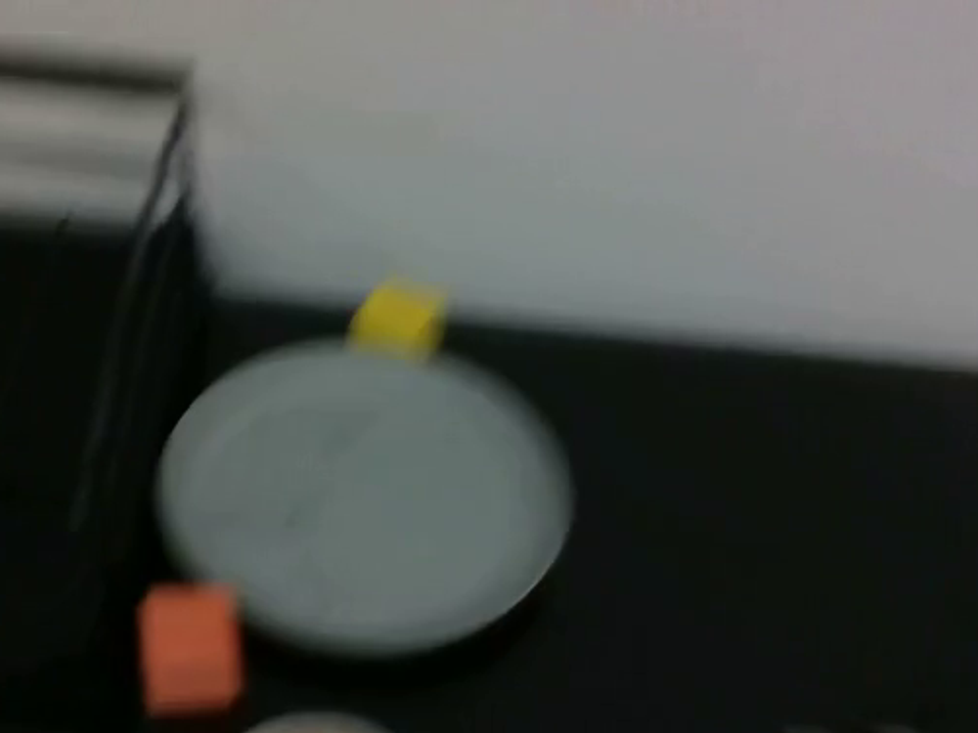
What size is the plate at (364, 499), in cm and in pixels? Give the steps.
Real size: about 20.9 cm
Edges: (160, 462), (568, 537)
Size in pixels = sqrt((568 - 160)^2 + (537 - 462)^2) = 415 px
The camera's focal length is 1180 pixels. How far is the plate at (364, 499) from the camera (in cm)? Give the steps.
Distance from the camera = focal length * real size / size in pixels = 1180 * 20.9 / 415 = 59.4 cm
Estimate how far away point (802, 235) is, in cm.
71.0
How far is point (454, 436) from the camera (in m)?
0.644
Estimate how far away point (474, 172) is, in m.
0.684
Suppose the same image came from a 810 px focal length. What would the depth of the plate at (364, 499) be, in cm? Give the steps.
Distance from the camera = focal length * real size / size in pixels = 810 * 20.9 / 415 = 40.8 cm
